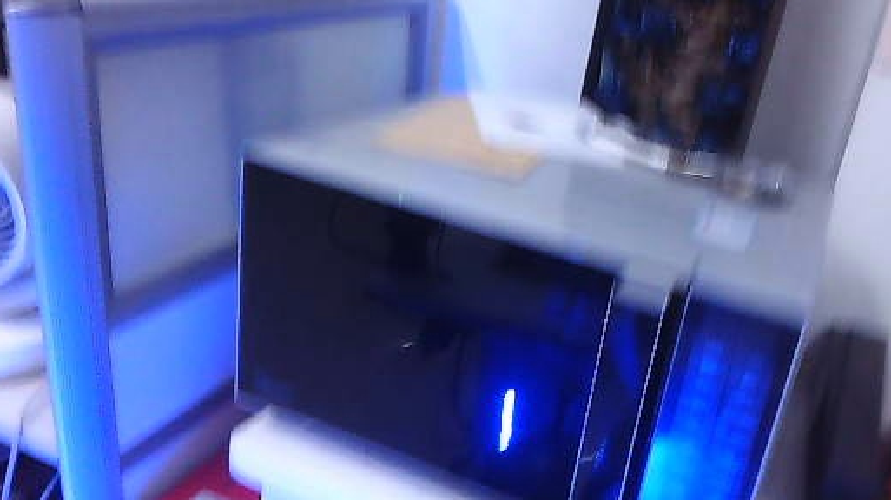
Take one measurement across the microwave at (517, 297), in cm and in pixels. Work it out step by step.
Actual size ≈ 28.1 cm
Endpoints: (485, 486), (540, 163)
Size in the image = √((540 - 485)² + (486 - 163)²) = 328 px
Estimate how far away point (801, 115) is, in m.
1.055
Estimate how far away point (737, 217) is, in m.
0.666
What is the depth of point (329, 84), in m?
0.973
